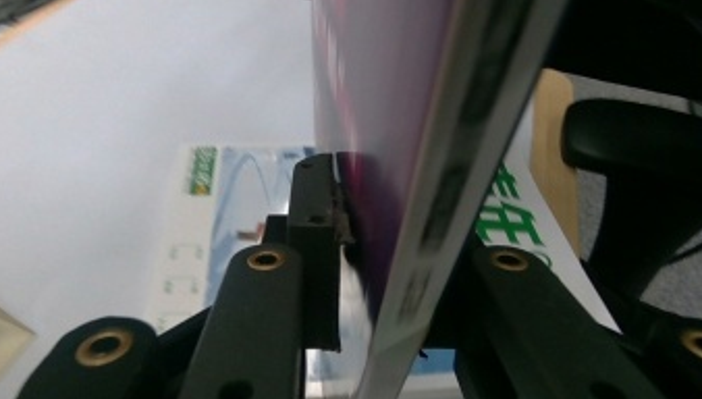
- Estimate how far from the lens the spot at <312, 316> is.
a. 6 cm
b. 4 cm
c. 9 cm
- c
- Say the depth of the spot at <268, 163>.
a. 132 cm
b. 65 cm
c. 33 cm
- c
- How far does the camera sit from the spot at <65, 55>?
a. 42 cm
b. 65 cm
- a
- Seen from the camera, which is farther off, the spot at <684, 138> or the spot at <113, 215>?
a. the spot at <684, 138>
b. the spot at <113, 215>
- a
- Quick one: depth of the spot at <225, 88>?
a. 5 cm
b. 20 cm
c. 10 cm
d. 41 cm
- d
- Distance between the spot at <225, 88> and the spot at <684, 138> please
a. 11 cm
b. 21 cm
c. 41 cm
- c
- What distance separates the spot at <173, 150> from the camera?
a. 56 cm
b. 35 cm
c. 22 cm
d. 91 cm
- b
